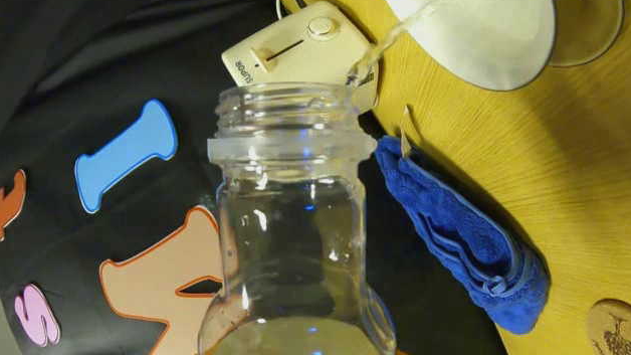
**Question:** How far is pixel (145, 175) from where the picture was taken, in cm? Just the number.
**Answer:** 53.1

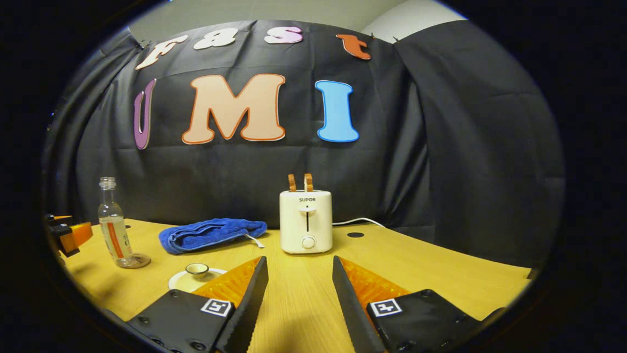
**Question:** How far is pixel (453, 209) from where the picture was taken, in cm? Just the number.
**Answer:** 52.4

